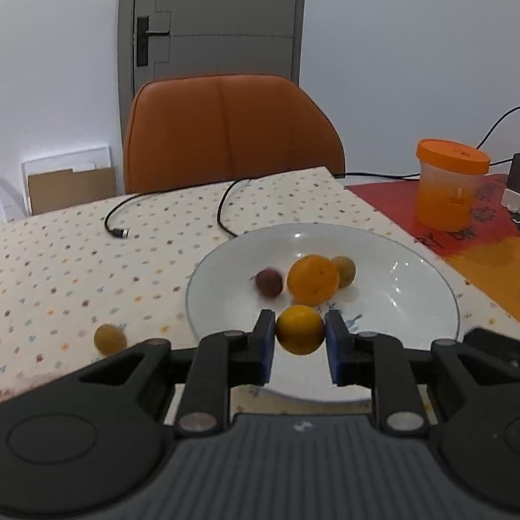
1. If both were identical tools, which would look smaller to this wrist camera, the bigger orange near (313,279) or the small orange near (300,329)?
the bigger orange
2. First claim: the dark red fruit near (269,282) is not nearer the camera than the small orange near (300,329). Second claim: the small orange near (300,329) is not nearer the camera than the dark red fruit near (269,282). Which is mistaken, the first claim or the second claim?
the second claim
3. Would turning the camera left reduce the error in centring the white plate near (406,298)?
no
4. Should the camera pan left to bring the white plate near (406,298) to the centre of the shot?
no
